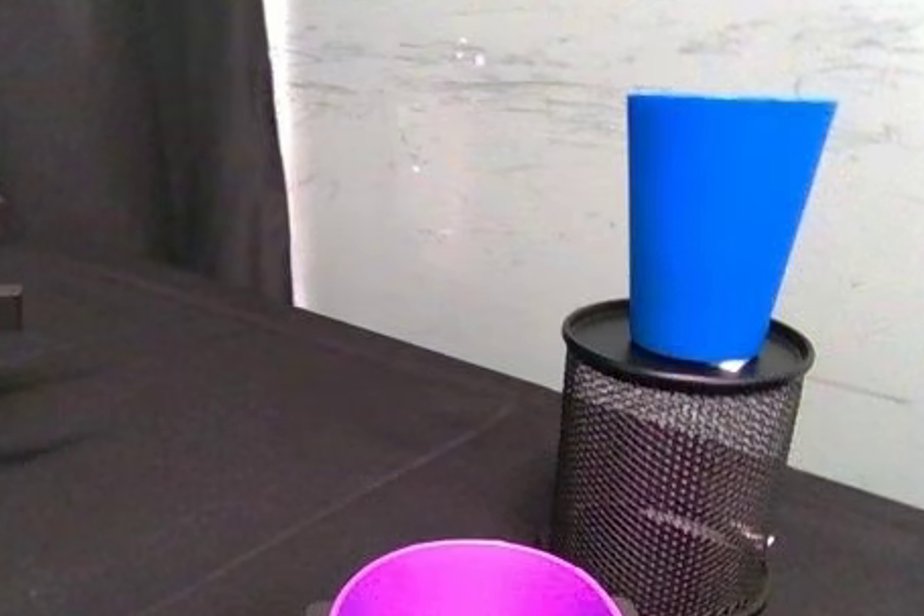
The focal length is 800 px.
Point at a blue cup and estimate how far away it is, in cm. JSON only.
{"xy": [721, 167], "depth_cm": 23.4}
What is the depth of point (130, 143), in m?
0.86
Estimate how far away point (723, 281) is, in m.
0.25
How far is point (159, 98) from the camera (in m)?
0.87
